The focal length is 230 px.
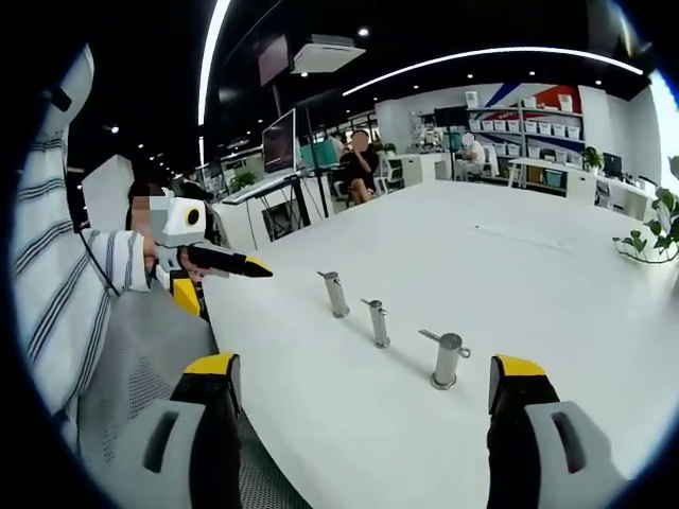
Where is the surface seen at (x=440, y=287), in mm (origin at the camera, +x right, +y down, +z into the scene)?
(133, 44, 324)

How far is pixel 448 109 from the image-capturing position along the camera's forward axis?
297.3 centimetres

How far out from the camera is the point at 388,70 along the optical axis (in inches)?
128.78

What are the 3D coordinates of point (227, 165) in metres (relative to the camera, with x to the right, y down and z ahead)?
(-3.056, -2.265, 4.487)

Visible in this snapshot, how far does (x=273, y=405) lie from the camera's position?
0.192m

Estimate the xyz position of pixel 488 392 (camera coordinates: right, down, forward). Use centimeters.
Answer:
(13.0, 12.9, 16.0)

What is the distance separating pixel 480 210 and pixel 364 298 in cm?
49.5

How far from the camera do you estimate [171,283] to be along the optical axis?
7.45 inches

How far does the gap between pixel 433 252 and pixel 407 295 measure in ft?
0.467

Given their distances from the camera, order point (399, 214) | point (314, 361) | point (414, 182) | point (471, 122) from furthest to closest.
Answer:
point (471, 122)
point (414, 182)
point (399, 214)
point (314, 361)

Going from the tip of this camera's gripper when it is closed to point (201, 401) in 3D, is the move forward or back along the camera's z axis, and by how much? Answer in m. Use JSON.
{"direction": "back", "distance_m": 0.069}

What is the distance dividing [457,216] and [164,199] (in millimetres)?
654

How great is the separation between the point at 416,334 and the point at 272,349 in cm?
18.8

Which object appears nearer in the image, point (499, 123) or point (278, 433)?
point (278, 433)

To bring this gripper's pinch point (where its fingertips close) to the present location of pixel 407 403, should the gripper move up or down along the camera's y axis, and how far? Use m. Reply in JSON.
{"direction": "down", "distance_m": 0.075}

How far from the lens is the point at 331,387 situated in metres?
0.209

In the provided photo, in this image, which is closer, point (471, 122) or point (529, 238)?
point (529, 238)

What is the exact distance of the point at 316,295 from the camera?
1.207 feet

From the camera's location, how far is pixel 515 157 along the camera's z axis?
360.0 centimetres

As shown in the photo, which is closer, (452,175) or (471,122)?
(452,175)

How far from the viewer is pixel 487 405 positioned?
5.84 inches

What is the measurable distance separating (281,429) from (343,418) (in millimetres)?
64

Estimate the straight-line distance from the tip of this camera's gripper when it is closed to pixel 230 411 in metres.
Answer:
0.081

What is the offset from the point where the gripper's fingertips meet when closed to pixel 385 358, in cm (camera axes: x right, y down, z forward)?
(3.1, 4.9, 10.7)

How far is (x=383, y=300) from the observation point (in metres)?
0.327

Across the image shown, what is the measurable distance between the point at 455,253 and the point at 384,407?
320 millimetres

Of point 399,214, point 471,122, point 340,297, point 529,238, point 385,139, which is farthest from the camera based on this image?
point 385,139
